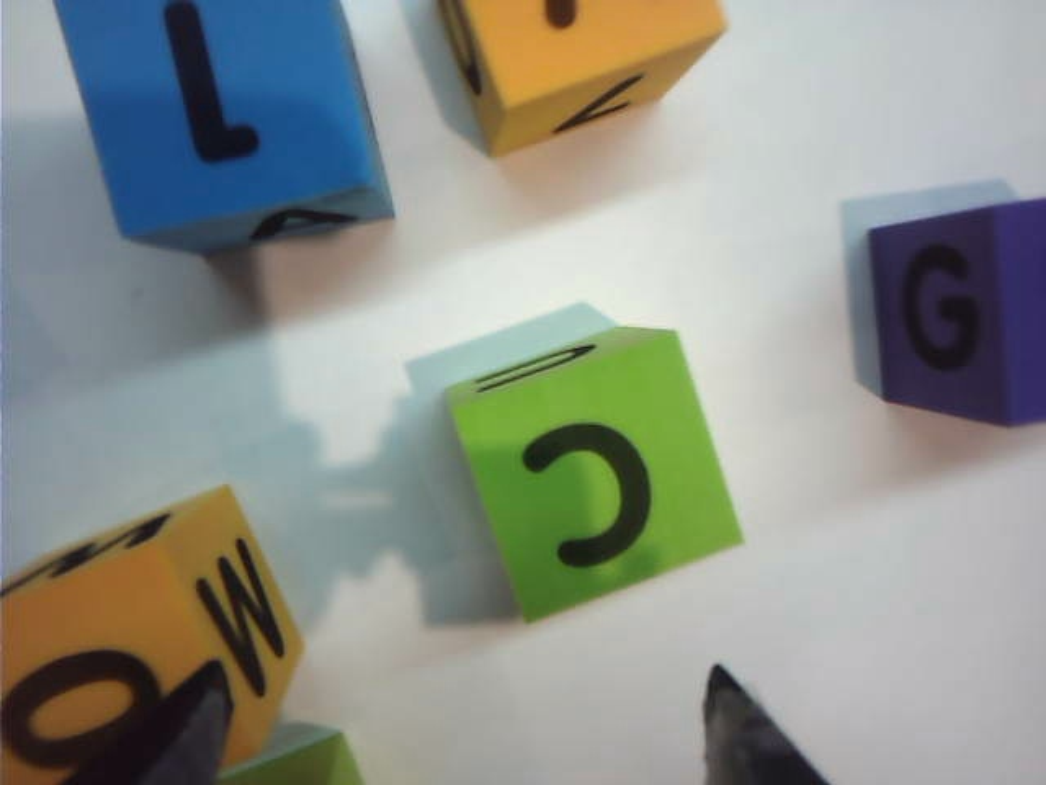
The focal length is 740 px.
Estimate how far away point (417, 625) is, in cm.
20.7
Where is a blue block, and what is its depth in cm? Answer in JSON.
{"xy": [226, 105], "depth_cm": 14.3}
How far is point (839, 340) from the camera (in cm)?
21.5
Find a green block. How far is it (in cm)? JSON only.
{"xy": [585, 440], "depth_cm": 15.7}
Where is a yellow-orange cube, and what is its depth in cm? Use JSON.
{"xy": [118, 614], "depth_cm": 14.8}
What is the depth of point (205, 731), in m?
0.087
